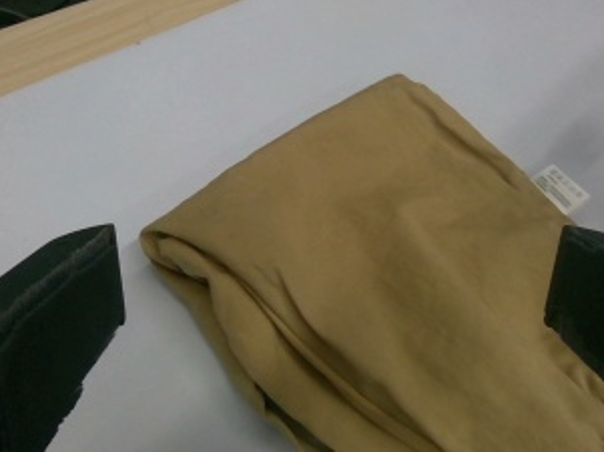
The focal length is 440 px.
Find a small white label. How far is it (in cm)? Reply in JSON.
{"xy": [564, 193], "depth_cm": 21.7}
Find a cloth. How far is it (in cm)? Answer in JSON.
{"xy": [356, 258], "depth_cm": 19.3}
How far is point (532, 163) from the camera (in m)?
0.258
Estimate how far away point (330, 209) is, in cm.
21.1
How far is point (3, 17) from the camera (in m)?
1.356
